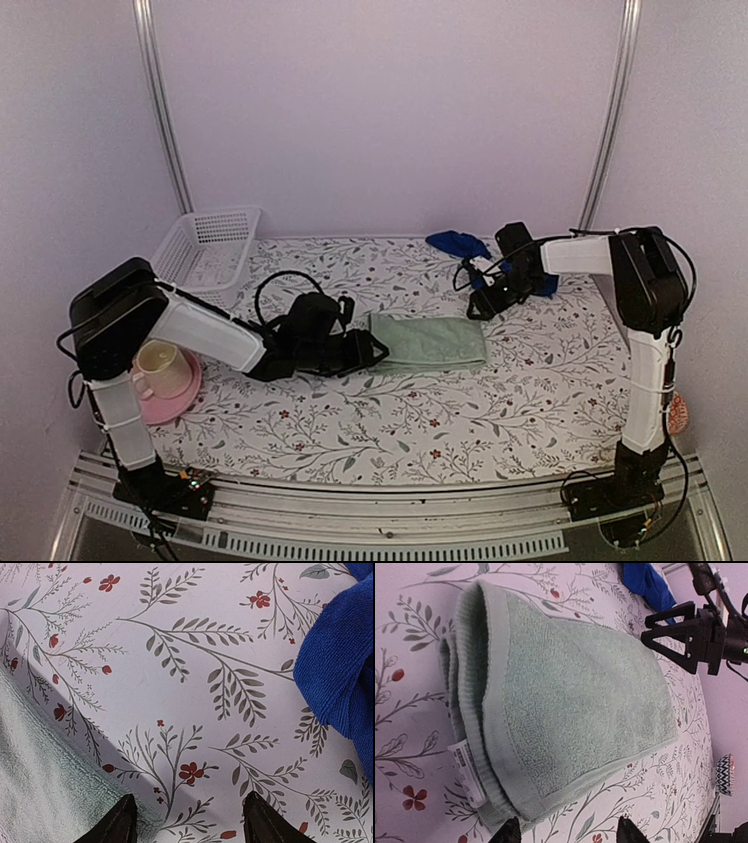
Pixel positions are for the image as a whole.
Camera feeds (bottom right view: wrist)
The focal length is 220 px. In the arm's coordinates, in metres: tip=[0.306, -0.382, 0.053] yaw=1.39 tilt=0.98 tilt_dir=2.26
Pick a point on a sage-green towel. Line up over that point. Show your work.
Sage-green towel: pixel (577, 707)
Spot straight below the gripper: (541, 821)
Gap right in the image ≈ 0.031 m
Gap up in the image ≈ 0.069 m
Image right, in the arm's axes = (cos(yaw), sin(yaw)) = (cos(1.39), sin(1.39)) = (0.180, 0.984)
Image up, in the arm's axes = (-sin(yaw), cos(yaw)) = (-0.984, 0.180)
Move = gap right × image right + gap up × image up = 0.031 × (0.180, 0.984) + 0.069 × (-0.984, 0.180) = (-0.062, 0.043) m
Target = tip + move = (0.306, -0.382) + (-0.062, 0.043) = (0.244, -0.339) m
Distance to move = √((-0.062)² + 0.043²) = 0.075 m
Lined up before the move (within 0.02 m)? 0.075 ≥ 0.02, so no
